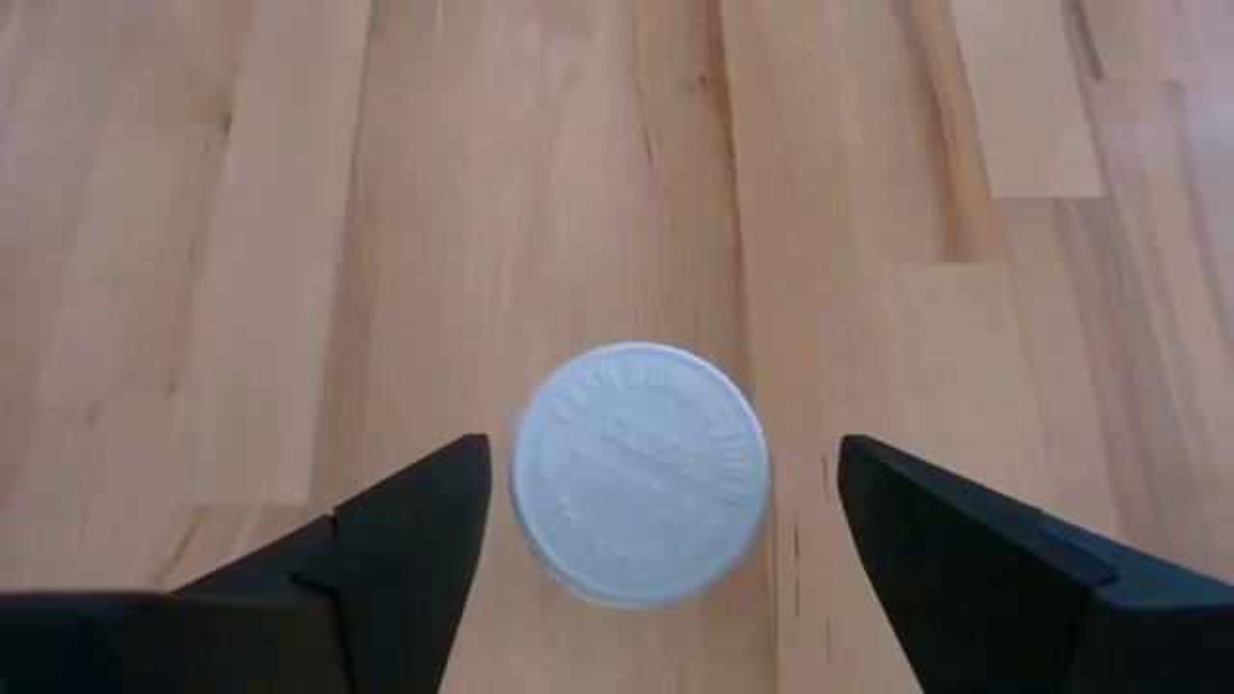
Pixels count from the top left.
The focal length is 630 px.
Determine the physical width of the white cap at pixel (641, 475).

0.042 metres

